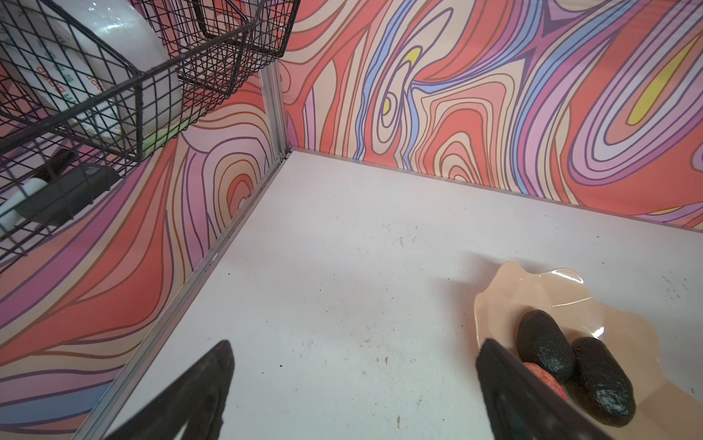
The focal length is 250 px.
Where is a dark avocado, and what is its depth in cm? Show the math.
Pixel: (599, 385)
Endpoints: (575, 400), (620, 367)
Size in the image = √((620 - 575)² + (400 - 367)²) = 56 px
Real size ≈ 6.6 cm
Depth = focal length · real size / size in the image = 250 · 6.6 / 56 = 29.5 cm
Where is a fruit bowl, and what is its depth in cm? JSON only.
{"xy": [555, 292], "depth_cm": 38.3}
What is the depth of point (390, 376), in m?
0.33
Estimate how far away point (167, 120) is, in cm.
17.7
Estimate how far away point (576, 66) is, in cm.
44.7
